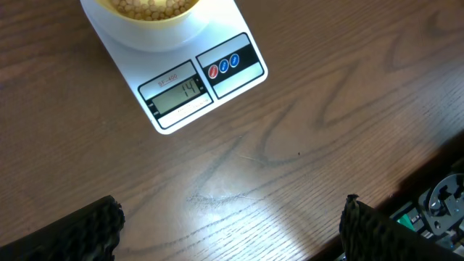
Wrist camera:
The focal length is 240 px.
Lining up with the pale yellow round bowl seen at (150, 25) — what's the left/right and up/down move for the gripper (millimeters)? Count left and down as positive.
[+73, -65]
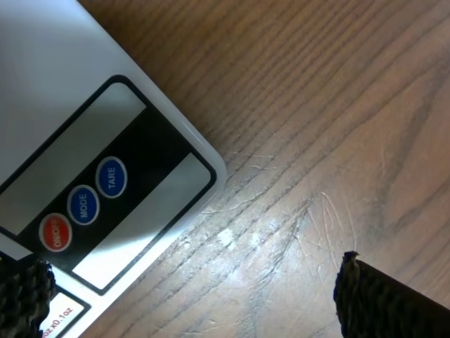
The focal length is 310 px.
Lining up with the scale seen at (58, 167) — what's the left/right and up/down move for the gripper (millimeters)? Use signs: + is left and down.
[+46, -27]
